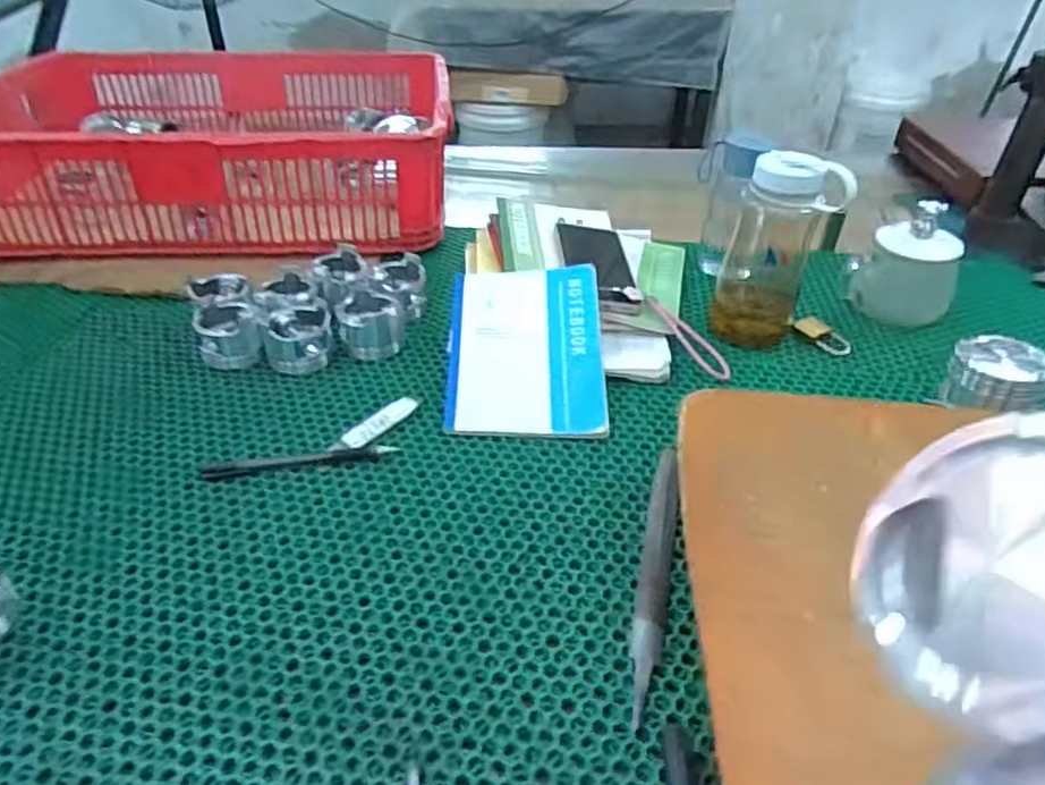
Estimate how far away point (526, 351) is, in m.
0.654
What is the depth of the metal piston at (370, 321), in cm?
70.6
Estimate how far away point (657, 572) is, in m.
0.484
